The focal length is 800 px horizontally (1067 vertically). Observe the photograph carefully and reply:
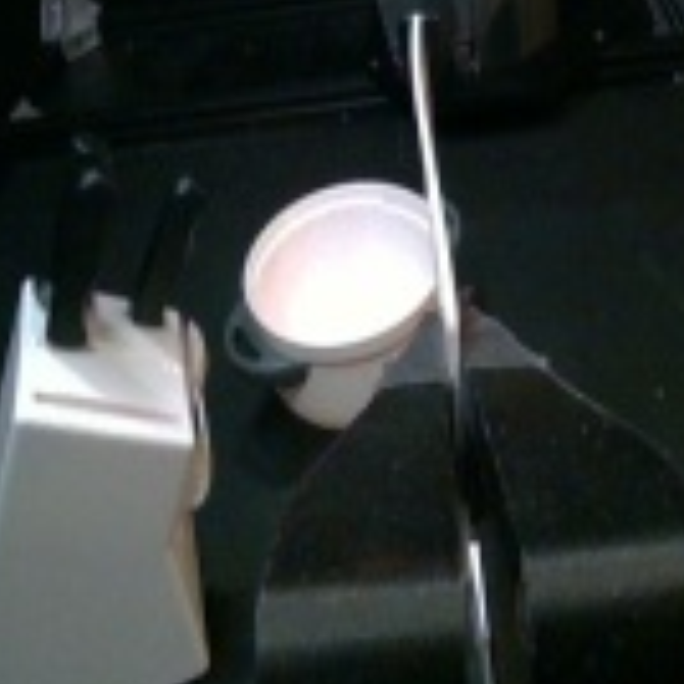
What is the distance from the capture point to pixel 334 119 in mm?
463

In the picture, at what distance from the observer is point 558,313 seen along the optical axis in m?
0.340

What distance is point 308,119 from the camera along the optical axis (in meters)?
0.466

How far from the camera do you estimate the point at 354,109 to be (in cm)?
46.2

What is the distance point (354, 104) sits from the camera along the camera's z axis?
462 mm

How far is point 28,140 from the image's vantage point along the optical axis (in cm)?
49.9

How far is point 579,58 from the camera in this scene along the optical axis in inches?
17.11

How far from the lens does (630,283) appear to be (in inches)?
13.50
